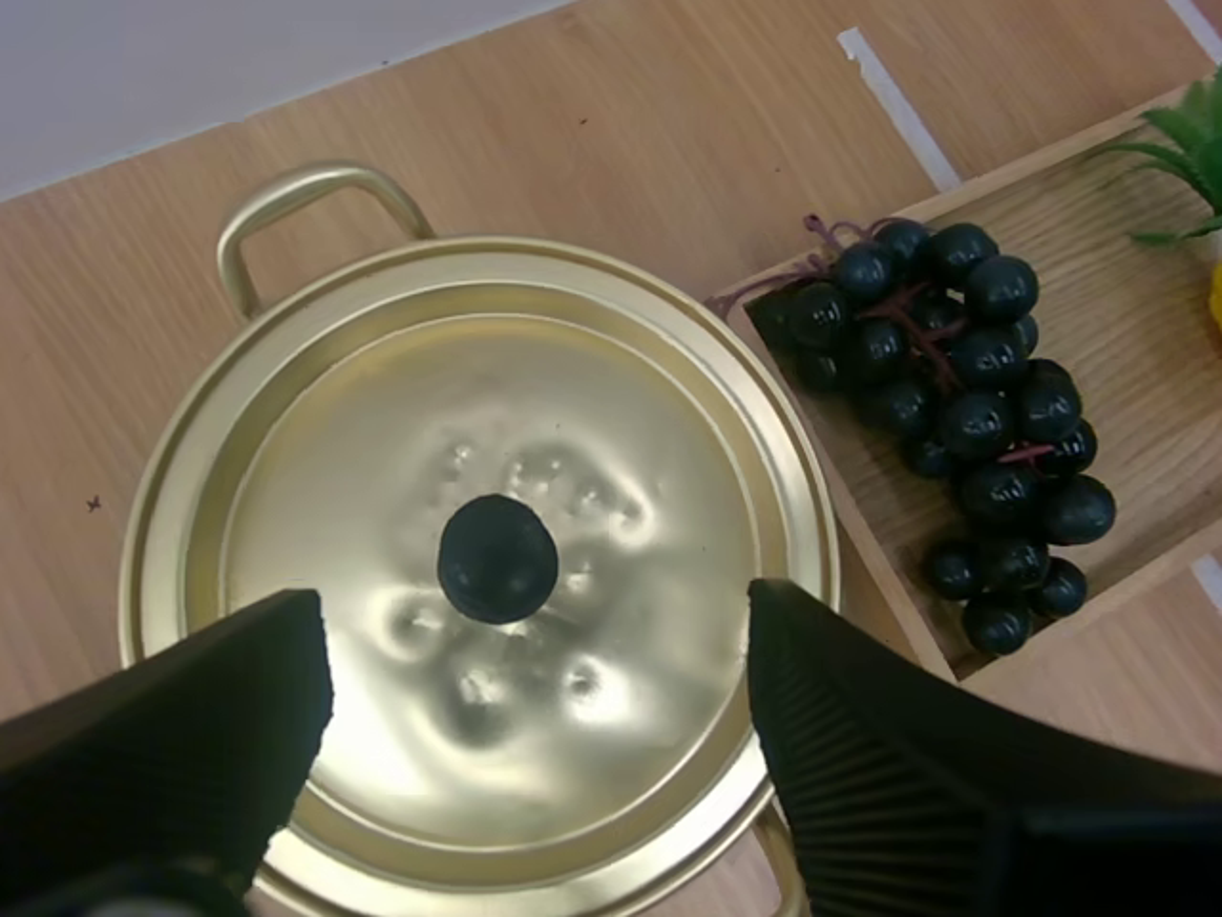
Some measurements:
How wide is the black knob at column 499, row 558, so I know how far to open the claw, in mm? 26 mm
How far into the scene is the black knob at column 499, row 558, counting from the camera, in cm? 15.5 cm
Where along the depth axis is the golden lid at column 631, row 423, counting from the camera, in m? 0.198 m
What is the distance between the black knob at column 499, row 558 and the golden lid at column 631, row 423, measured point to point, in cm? 5.9 cm
